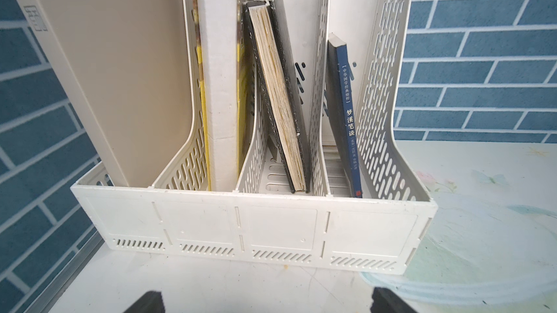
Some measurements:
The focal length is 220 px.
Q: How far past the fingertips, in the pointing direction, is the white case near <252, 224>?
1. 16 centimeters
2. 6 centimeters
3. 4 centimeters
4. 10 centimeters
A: 4
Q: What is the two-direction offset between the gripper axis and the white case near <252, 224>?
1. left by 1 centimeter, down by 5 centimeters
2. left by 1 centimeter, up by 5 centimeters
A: 1
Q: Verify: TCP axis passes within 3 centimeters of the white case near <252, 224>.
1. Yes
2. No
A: 2
